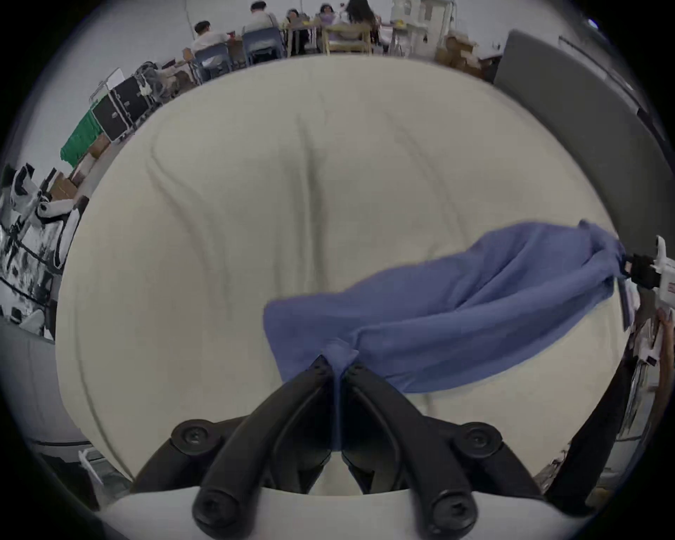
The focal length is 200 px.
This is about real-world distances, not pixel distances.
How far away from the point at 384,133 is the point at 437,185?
12.2cm

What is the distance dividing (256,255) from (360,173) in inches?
5.80

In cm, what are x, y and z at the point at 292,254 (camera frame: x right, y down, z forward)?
(-4.1, -1.5, 17.9)

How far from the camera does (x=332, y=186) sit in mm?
208

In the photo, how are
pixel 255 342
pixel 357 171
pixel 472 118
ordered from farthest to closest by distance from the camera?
pixel 472 118 > pixel 357 171 > pixel 255 342

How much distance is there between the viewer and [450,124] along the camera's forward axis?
10.94 inches

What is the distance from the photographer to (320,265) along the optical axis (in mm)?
175

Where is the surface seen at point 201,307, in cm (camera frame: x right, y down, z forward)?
(-13.1, 3.5, 16.2)

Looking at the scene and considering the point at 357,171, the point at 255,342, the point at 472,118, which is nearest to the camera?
the point at 255,342

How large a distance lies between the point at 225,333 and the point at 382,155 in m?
0.269

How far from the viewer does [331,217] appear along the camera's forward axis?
0.192 metres

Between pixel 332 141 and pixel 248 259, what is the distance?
0.196 m

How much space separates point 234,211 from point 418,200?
0.206m

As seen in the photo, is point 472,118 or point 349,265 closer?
point 349,265

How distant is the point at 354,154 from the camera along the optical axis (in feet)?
0.752

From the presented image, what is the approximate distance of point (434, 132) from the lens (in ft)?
0.849

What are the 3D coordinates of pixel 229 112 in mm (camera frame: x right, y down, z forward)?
(-247, -363, 317)

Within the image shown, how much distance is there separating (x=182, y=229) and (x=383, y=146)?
0.284 m

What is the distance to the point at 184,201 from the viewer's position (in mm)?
215

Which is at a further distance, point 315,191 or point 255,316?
point 315,191

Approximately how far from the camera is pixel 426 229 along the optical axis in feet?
0.606

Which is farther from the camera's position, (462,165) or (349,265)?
(462,165)

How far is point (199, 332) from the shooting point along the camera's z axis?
0.504 ft
